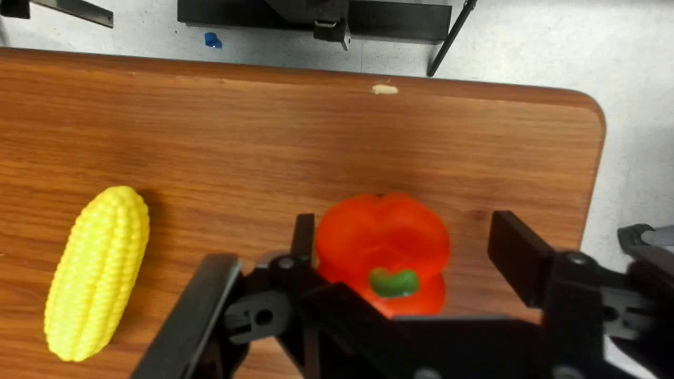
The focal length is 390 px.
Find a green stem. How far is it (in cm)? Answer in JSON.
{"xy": [394, 282], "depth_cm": 12.8}
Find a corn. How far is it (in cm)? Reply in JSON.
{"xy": [97, 274], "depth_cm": 17.4}
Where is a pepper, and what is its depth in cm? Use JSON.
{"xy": [384, 242], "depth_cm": 13.7}
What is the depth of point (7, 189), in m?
0.20
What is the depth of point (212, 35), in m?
0.91
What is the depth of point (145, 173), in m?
0.19
